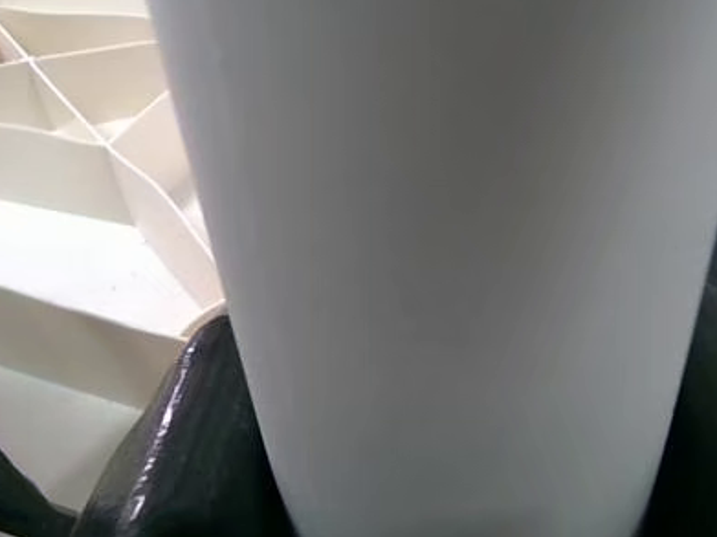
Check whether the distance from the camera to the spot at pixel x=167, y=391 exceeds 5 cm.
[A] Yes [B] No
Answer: A
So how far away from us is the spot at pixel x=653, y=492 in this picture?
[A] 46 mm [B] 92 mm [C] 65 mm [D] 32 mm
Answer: C
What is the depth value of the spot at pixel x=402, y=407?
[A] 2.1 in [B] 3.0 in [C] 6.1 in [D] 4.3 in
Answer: A
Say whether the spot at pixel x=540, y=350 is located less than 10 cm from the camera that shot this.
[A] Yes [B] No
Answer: A
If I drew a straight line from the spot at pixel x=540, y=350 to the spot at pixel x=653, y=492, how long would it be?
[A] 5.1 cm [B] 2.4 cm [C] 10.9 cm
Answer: B
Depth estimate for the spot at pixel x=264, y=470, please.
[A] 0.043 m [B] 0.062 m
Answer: B
